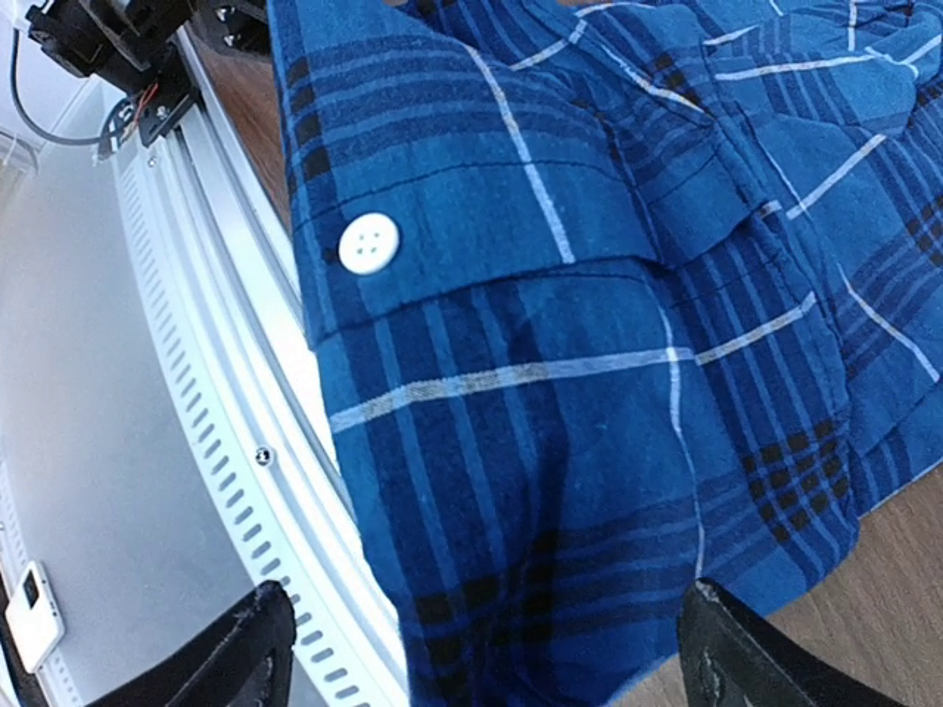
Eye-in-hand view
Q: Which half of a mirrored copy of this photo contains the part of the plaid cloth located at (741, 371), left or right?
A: left
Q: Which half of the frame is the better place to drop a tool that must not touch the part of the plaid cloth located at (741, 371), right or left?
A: left
